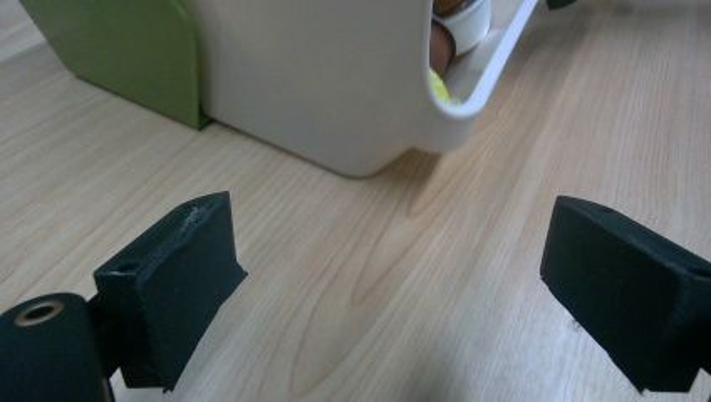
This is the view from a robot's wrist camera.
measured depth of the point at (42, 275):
15.3 centimetres
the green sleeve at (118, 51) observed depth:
18.8 centimetres
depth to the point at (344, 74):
13.4 centimetres
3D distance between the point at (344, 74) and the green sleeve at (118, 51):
13.5 centimetres
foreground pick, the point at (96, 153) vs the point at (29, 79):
the point at (96, 153)
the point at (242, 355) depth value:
13.2 centimetres
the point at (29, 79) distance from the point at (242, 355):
25.3 centimetres
